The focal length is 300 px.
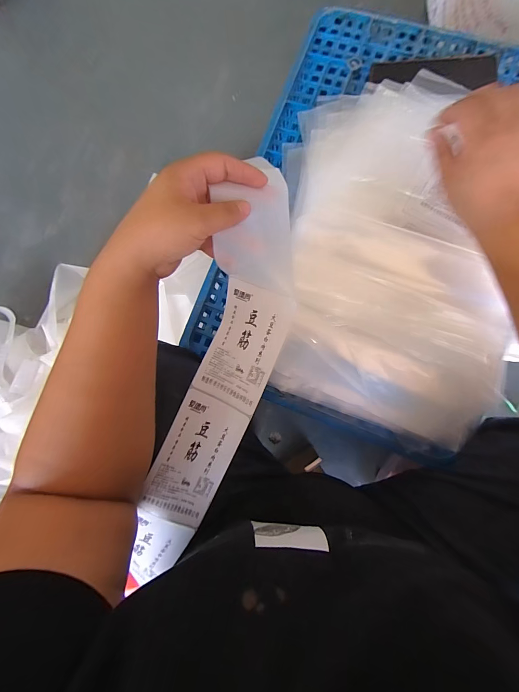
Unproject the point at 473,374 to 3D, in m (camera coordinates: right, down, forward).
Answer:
(0.253, 0.034, 0.352)

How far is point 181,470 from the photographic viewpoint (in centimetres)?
30.9

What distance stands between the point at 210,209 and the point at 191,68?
87.8 cm

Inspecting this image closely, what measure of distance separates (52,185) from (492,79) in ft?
3.20

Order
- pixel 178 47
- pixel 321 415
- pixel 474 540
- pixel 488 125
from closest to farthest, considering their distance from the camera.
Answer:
1. pixel 488 125
2. pixel 474 540
3. pixel 321 415
4. pixel 178 47

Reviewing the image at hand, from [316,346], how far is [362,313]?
0.07m

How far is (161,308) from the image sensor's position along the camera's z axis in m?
0.60

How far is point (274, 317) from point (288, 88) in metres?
0.38

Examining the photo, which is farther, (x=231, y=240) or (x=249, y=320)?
(x=249, y=320)

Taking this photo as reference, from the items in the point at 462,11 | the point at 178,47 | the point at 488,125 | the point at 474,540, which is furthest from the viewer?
the point at 178,47

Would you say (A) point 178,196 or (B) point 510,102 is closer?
(A) point 178,196

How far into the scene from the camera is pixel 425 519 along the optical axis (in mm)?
332

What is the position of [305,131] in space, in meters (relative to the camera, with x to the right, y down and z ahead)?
(0.064, -0.300, 0.417)

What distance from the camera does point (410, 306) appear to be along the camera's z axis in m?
0.36

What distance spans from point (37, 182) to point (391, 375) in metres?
1.00

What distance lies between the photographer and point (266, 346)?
30.5 centimetres

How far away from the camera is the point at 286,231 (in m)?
0.27

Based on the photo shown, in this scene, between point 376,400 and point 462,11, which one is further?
point 462,11

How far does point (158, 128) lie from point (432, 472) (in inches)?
38.06

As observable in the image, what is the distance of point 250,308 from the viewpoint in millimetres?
306

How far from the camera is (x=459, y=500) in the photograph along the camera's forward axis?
322 millimetres

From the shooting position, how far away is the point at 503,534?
27.8 centimetres

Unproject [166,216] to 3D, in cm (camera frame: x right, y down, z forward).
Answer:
(-6.4, -8.9, 20.4)
